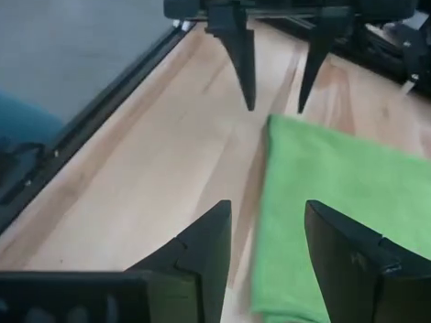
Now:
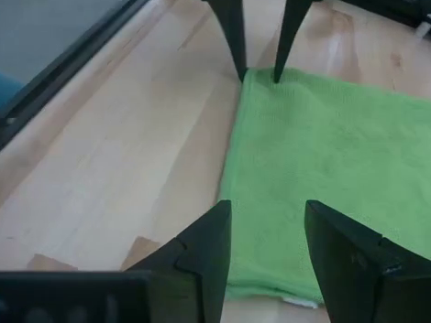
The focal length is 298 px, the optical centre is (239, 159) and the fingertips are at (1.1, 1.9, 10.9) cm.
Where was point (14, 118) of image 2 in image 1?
[58, 152]
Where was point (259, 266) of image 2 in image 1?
[291, 297]
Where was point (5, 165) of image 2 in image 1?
[54, 194]
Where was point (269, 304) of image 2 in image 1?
out of view
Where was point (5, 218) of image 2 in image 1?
[56, 242]
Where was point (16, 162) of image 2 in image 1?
[64, 192]
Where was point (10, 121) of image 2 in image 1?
[56, 154]
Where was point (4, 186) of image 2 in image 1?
[54, 213]
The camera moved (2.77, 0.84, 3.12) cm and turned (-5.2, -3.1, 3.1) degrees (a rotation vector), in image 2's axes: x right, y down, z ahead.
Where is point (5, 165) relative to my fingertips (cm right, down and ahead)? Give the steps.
Same point in image 1: (54, 194)
Lens distortion: small
Corrected for the turn = (54, 194) rotated by (5.2, 3.1, -3.1) degrees = (78, 175)
Shift in x = 78 - 5 = 73 px
Pixels from centre = 78 - 239 = -161 px
Depth = (focal length * move right - pixels from centre * move ahead) / shift = (298 * 2.77 - (-161) * 3.12) / 73 = (825.46 - (-502.32)) / 73 = 1327.78 / 73 = 18.2 cm
Right of the camera: about -14.5 cm
Down from the camera: about 0.4 cm
Offset = (right, down, depth) - fingertips = (-14.5, 0.4, 18.2) - (1.1, 1.9, 10.9) = (-15.6, -1.5, 7.3) cm
Between the fingers? no
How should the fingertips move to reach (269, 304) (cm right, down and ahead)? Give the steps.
Same point in image 1: out of view, so can't triangulate
Depth by eye: about 17.1 cm
Right of the camera = (x - centre x) * depth / focal length = (269 - 239) * 17.1 / 298 = 1.7 cm
Down from the camera = (y - centre y) * depth / focal length = (304 - 159) * 17.1 / 298 = 8.3 cm
Offset = (right, down, depth) - fingertips = (1.7, 8.3, 17.1) - (1.1, 1.9, 10.9) = (0.6, 6.4, 6.2) cm
Between the fingers? no
